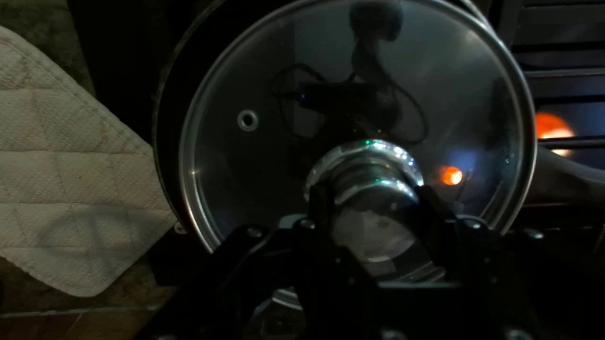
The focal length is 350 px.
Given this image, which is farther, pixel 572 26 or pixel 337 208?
pixel 572 26

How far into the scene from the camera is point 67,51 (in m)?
0.255

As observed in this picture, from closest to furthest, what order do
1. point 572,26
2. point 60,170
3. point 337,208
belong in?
point 337,208 < point 572,26 < point 60,170

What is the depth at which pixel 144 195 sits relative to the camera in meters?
0.297

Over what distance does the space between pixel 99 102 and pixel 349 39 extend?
20.7 cm

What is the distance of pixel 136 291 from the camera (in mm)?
363

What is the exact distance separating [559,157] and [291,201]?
0.529 ft

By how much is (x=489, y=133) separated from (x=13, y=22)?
1.055 feet

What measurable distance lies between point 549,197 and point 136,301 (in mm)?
386

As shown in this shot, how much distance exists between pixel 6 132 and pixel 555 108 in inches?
17.08

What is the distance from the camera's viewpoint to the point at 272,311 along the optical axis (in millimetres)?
363

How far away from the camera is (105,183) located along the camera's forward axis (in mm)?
293

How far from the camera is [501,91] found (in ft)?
0.567

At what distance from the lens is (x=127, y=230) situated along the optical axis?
315 millimetres

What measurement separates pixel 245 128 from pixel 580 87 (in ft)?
0.861

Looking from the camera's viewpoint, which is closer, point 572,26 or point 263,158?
point 263,158

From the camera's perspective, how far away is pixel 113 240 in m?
0.321

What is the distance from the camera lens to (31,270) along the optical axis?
13.37 inches

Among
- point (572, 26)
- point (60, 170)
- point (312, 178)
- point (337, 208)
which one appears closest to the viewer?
point (337, 208)

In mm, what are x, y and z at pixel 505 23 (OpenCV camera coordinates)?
(134, -100, 232)

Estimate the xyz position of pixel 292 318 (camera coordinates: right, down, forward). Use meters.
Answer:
(-0.012, 0.152, 0.358)

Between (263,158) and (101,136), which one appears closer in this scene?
(263,158)

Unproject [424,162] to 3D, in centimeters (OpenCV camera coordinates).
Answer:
(6.5, -0.5, 18.7)
